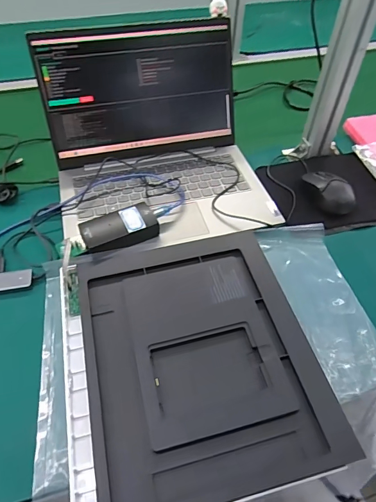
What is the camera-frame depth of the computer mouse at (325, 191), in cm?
59.4
